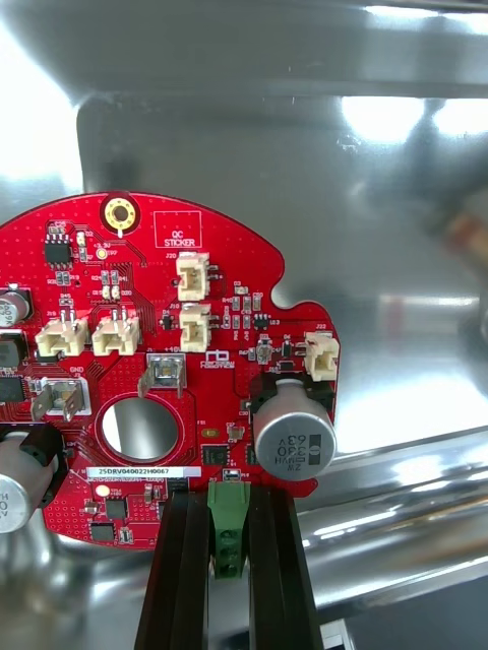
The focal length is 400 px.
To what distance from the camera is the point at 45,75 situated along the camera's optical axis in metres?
0.114

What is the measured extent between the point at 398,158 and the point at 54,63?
0.119m

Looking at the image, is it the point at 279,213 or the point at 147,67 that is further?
the point at 279,213

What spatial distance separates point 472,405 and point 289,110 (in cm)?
15.7

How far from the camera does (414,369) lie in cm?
17.5

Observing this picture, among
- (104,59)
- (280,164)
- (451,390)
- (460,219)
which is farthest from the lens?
(451,390)

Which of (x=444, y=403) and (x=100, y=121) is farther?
(x=444, y=403)

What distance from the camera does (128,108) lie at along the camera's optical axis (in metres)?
0.122

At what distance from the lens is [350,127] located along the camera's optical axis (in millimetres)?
140

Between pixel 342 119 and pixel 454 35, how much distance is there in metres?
0.052

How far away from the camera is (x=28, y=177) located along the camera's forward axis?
12.0 cm

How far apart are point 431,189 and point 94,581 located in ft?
0.667

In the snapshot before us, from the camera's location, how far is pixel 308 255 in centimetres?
14.9

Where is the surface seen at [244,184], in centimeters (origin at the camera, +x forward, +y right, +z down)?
(13.6, 0.4, -4.5)

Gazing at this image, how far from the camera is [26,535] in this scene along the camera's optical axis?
14.6 centimetres

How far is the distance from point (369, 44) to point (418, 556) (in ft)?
0.684

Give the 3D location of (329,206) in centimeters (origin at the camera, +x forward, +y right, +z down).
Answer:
(14.6, 3.5, -4.0)

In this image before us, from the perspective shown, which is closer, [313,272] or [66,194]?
[66,194]

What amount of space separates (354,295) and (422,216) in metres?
0.041

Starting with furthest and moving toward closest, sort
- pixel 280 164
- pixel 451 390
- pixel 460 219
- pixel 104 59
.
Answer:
pixel 451 390 > pixel 460 219 > pixel 280 164 > pixel 104 59

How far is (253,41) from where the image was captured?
0.125 m

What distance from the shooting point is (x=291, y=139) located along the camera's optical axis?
5.36 inches

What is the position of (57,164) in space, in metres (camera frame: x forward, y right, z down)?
(0.121, -0.054, -0.046)
